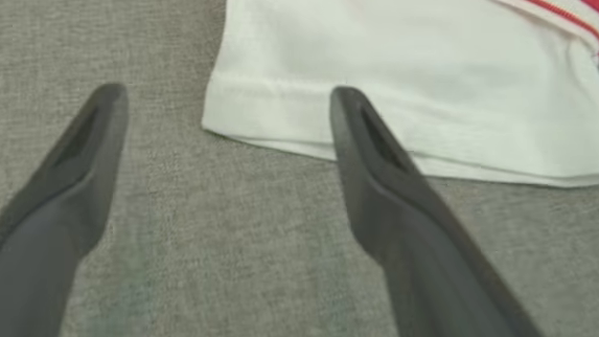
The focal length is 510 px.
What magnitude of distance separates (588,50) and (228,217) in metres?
0.14

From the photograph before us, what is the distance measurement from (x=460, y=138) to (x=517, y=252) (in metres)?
0.04

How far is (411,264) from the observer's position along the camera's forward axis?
0.254 ft

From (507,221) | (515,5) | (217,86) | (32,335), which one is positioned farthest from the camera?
(515,5)

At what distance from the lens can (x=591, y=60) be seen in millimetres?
183

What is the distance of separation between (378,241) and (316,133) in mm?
67

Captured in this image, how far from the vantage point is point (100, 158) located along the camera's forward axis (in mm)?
82

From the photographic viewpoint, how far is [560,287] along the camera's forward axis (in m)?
0.16

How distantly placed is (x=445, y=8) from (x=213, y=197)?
105 mm

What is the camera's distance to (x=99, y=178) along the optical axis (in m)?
0.08

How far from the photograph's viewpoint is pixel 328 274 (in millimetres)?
144

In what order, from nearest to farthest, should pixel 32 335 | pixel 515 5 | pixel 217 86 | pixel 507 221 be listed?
pixel 32 335 < pixel 217 86 < pixel 507 221 < pixel 515 5

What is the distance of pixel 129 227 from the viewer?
0.436 ft

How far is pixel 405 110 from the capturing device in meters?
0.16

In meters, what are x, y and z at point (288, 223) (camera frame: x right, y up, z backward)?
(-0.004, -0.015, -0.145)

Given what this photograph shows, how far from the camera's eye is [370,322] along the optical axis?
0.467ft

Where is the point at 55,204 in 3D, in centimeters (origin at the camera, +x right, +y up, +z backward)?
(-3.6, -0.6, -7.3)

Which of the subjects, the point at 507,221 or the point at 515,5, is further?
the point at 515,5

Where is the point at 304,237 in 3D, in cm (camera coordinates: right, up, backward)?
(0.1, -1.8, -14.5)

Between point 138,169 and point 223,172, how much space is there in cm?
2.4

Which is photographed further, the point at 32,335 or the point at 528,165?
the point at 528,165

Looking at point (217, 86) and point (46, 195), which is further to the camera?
point (217, 86)

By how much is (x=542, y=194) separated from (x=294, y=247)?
8.1 cm
